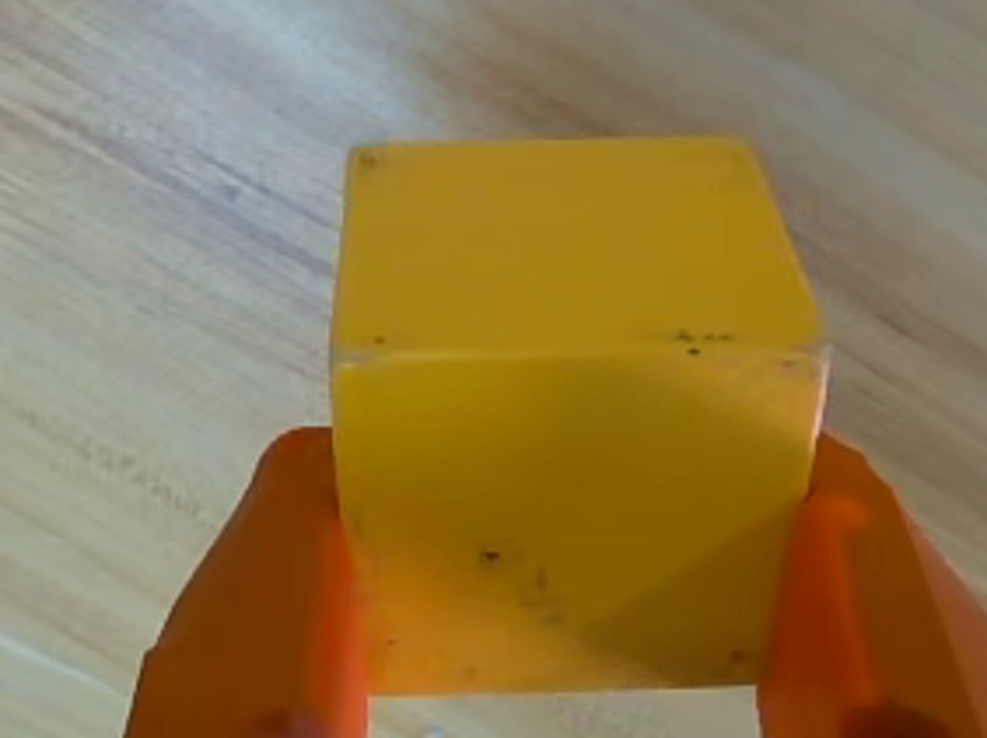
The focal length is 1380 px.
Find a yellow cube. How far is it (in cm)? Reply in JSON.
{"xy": [575, 351], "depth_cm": 11.6}
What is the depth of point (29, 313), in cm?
23.2
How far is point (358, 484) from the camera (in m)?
0.12
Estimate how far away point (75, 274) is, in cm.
22.8
